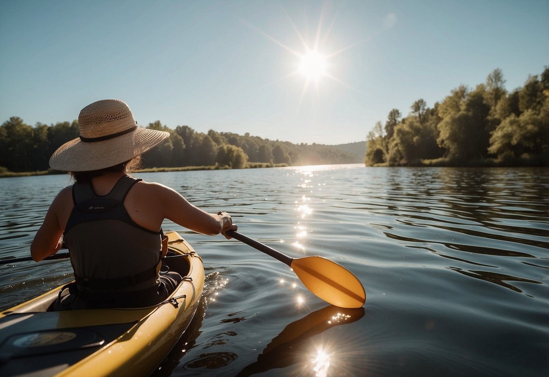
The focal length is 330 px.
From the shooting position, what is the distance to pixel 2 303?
3604 mm

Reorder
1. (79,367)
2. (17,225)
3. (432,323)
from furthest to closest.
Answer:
(17,225)
(432,323)
(79,367)

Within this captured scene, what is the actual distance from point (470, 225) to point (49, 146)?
7952 centimetres

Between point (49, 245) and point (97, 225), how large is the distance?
2.16ft

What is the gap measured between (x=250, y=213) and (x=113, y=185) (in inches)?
289

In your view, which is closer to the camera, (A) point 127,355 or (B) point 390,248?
(A) point 127,355

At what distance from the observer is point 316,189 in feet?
54.2

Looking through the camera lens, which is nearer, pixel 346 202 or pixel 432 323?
pixel 432 323

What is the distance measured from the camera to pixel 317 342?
8.64ft

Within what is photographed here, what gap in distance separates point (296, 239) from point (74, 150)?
4.45 meters

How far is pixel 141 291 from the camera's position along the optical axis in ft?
7.73

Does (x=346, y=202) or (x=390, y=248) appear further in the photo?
(x=346, y=202)

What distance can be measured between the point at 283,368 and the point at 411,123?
53510 mm

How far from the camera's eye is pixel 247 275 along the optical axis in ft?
14.0

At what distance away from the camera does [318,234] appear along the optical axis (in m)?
6.48

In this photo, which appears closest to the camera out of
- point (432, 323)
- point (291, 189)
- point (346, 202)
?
point (432, 323)

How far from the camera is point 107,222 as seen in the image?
78.0 inches

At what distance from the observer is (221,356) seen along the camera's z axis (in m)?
2.44

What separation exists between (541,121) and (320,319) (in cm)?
3711

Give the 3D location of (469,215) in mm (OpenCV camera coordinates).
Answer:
(4525, 616, 7695)

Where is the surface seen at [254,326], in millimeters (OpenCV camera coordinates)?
(-177, 1203, 2879)

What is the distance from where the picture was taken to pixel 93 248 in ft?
6.72

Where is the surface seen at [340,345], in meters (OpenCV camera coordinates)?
(0.51, 1.22, 2.57)
